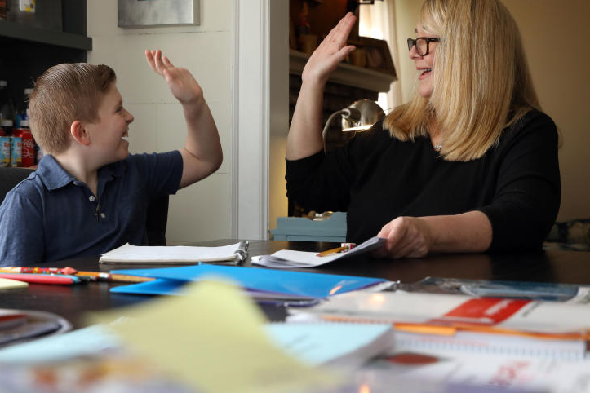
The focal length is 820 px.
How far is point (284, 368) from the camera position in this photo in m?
0.30

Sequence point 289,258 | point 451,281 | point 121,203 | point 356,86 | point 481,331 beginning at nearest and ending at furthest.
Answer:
point 481,331 → point 451,281 → point 289,258 → point 121,203 → point 356,86

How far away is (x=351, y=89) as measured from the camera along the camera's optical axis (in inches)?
206

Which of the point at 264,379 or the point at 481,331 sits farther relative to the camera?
the point at 481,331

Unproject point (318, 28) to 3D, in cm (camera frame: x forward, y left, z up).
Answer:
(520, -15, 107)

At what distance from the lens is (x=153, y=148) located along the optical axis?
291cm

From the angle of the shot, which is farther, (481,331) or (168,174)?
(168,174)

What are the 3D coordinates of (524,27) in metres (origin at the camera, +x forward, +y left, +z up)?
(6.14, -1.71, 1.27)

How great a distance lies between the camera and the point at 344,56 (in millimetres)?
1841

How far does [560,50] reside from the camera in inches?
238

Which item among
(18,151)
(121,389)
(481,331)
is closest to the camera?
(121,389)

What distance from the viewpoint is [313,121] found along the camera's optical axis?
1913mm

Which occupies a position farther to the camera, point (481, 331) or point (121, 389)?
point (481, 331)

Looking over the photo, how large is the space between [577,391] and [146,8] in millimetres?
2660

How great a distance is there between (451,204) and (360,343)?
134 cm

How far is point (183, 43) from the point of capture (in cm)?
287

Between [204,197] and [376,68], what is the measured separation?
118 inches

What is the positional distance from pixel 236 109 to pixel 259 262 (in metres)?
1.70

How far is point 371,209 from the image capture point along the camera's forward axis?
6.16 ft

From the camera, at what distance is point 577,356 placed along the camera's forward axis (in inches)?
20.3

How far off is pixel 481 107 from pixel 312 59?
1.28ft

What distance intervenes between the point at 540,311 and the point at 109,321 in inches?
13.4

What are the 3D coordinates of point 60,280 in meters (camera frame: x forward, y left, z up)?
(0.95, 0.28, -0.10)
